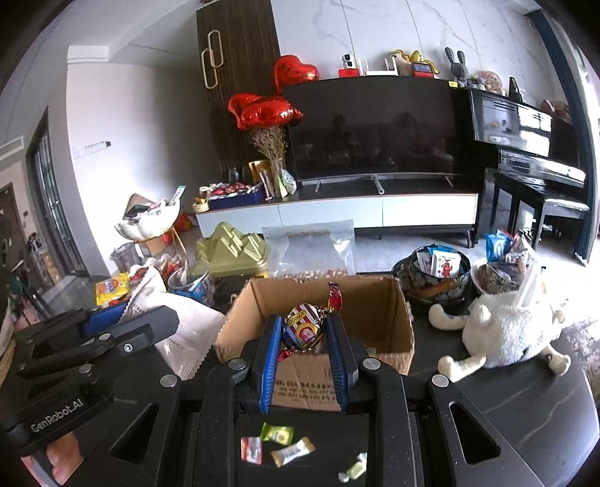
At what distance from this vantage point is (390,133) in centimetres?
130.7

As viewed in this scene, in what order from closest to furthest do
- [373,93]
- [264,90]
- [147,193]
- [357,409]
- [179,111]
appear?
[357,409], [373,93], [264,90], [147,193], [179,111]

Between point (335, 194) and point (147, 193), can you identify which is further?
point (147, 193)

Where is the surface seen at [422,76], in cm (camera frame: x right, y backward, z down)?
(78.7, -101.5, -120.1)

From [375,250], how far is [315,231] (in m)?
1.00

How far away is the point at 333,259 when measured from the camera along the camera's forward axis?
0.51 meters

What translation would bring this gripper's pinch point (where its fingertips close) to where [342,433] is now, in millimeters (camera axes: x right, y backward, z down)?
(54, -127, 214)

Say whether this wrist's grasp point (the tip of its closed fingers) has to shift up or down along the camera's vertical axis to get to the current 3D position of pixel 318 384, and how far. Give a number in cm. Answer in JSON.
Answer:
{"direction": "down", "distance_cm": 11.5}

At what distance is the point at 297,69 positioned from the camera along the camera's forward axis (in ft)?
3.74

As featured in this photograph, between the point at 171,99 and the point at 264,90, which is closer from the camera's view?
the point at 264,90

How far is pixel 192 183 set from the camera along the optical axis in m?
2.84

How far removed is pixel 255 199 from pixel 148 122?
200.9cm

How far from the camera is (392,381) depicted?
66mm

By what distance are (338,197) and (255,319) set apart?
110.2cm

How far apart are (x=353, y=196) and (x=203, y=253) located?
1.01 metres

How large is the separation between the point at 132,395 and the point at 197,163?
3.30 m

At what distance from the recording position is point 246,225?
1514 mm

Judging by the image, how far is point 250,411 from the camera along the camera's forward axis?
0.06 metres

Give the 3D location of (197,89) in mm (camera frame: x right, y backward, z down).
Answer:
(-1653, -2605, -2620)

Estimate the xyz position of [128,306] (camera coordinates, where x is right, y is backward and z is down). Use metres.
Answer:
(-0.117, -0.119, 0.033)

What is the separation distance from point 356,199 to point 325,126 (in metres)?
0.56

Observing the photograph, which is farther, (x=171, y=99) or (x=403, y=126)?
(x=171, y=99)

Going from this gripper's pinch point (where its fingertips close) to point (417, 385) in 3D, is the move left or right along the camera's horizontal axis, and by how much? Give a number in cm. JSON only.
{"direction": "right", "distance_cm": 4.0}

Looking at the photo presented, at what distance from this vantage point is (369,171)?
1477mm

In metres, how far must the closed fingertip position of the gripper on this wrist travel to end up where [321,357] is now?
0.11

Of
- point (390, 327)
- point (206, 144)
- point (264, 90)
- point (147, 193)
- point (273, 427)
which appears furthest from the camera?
point (206, 144)

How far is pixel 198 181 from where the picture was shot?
297.0 cm
